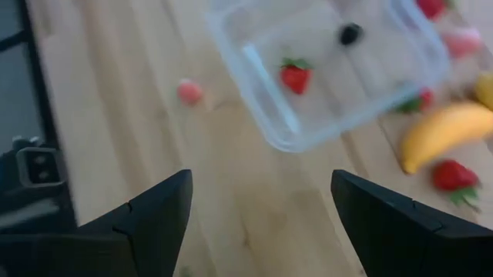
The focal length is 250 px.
Q: If the image is given a quarter turn clockwise, would the pink berry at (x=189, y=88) end up below or above the banana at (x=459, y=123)?
A: above
Q: After releasing the pink berry, which way in the camera image should the wrist move to get to the banana, left or right?
A: right
